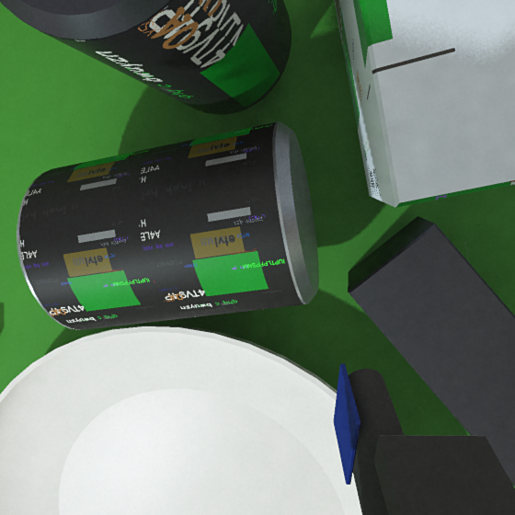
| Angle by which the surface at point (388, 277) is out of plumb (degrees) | 90 |
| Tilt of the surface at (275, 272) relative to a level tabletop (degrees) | 27 |
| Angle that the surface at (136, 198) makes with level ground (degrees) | 24 |
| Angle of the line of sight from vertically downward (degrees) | 15 |
